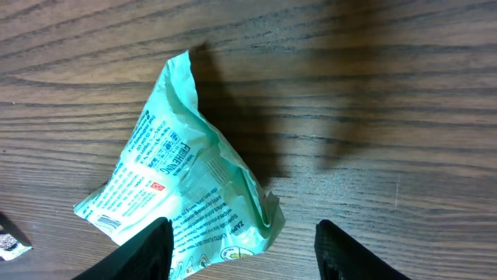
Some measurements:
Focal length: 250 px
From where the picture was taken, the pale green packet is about ten centimetres away.
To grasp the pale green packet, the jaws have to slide left.
